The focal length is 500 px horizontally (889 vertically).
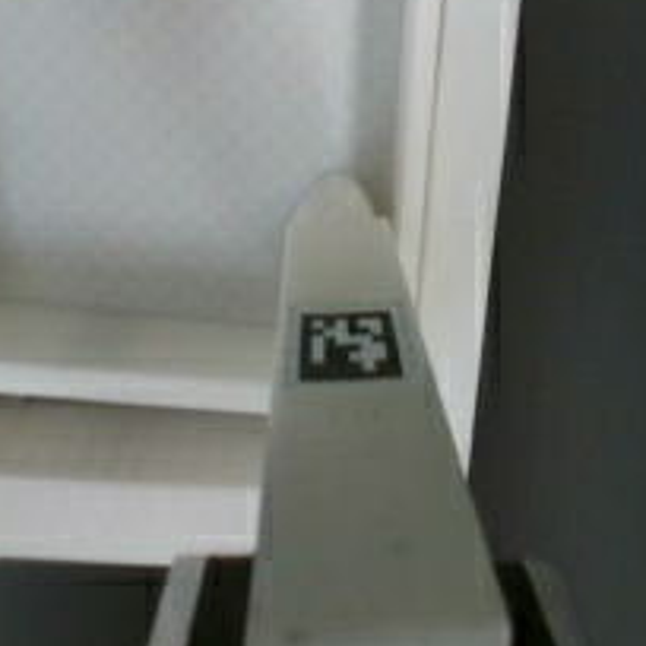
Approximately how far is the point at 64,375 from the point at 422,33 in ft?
0.459

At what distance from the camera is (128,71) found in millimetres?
174

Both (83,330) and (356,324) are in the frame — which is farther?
(83,330)

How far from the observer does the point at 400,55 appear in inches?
6.83

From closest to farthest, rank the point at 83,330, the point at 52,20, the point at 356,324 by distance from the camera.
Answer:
the point at 356,324 → the point at 52,20 → the point at 83,330

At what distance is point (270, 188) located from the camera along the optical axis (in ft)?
0.606

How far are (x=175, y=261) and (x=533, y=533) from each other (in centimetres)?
16.7

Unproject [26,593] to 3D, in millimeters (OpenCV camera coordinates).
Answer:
(-136, 70, 231)

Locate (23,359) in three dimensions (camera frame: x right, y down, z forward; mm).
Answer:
(-108, 7, 183)

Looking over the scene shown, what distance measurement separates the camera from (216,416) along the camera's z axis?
0.675 feet

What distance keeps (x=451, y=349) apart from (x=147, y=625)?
0.524 ft

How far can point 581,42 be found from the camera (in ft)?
0.566

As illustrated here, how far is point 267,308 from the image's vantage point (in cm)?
19.6

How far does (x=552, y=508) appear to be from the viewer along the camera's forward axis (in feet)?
0.719

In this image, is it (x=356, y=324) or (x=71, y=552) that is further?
(x=71, y=552)

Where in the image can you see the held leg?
[356,422]

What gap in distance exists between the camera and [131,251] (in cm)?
19.0

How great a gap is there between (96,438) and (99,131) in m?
0.067
